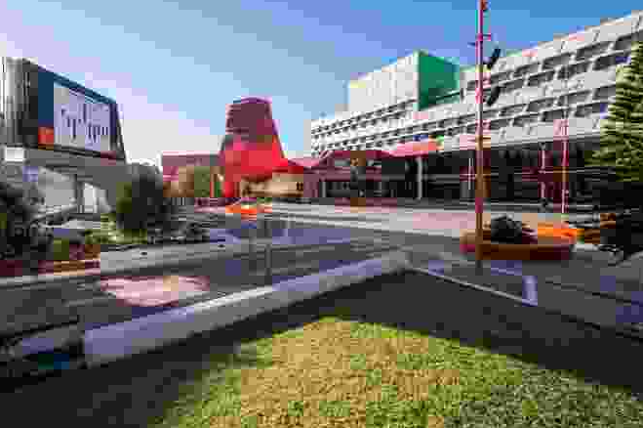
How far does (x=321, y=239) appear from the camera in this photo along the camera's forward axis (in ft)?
52.1

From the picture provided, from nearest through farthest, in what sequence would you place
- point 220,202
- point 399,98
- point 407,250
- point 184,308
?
point 184,308 < point 407,250 < point 220,202 < point 399,98

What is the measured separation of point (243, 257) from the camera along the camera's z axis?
1214 centimetres

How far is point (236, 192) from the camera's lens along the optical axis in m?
49.1

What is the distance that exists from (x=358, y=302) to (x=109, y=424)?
471 cm

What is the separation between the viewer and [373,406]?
10.6 ft

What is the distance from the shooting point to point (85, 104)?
18.1 m

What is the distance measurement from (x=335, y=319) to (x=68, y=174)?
62.0ft

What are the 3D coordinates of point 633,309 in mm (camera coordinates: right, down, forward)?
(6552, 1995, 6714)

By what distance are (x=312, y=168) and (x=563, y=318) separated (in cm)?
4359

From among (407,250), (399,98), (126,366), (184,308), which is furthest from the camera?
(399,98)

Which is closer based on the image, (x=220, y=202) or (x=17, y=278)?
(x=17, y=278)

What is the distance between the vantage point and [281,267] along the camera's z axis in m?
10.5

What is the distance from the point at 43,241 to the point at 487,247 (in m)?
14.3

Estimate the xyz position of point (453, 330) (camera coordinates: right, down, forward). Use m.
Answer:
(2.21, 1.96, 5.46)

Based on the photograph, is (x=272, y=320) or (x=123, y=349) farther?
(x=272, y=320)

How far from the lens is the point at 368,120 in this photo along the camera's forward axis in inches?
3055

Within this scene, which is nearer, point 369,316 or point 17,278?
point 369,316

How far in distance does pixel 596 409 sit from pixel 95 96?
2406cm

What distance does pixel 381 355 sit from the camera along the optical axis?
14.3 ft

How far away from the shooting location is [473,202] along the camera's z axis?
149 feet

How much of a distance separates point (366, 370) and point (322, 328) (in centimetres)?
164

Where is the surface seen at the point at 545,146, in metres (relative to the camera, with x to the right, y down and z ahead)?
(27.59, -8.32, 39.70)
